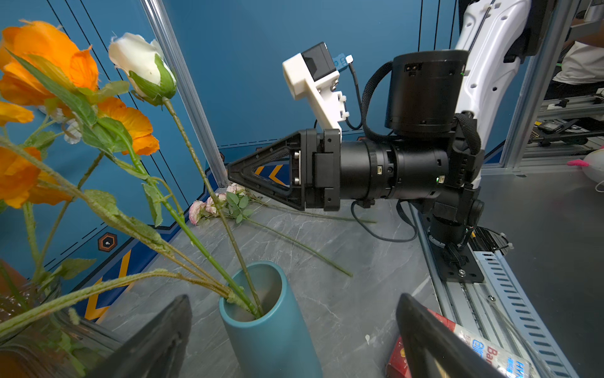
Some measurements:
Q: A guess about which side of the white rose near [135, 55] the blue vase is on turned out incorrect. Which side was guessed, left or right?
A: Left.
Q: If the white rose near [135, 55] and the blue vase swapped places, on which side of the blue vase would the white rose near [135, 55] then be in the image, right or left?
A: Right.
